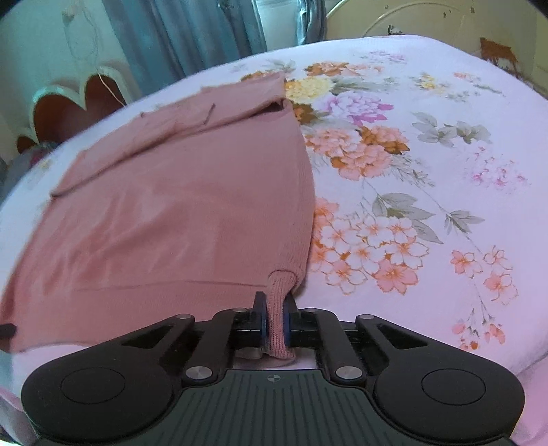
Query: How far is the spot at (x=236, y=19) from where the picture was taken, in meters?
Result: about 1.019 m
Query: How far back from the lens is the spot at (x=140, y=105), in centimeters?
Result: about 61.9 cm
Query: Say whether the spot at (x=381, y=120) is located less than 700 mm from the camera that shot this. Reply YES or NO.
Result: YES
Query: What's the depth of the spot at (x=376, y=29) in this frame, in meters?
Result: about 1.090 m
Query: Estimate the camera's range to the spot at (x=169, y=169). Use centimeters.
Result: about 31.0 cm
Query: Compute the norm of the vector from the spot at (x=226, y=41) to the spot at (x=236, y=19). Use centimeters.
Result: about 15.3 cm
